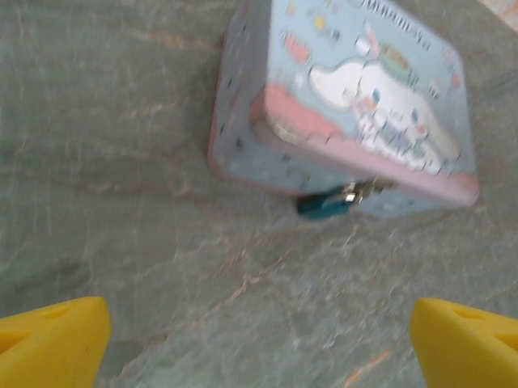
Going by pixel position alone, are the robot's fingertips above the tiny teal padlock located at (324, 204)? no
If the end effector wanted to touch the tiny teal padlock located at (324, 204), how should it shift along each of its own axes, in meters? right 0.043 meters, down 0.026 meters, forward 0.119 meters
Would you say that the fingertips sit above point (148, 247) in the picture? no
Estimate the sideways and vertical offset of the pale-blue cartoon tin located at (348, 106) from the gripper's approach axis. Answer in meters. right 0.046 meters, up 0.042 meters
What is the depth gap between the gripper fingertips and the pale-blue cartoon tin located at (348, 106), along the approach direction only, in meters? 0.100 meters
